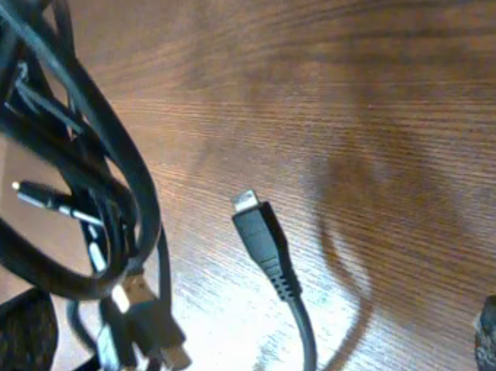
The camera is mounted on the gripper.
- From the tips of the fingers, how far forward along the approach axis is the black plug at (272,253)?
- 81mm ahead.
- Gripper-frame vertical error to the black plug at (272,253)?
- It's 47mm down in the gripper's frame.
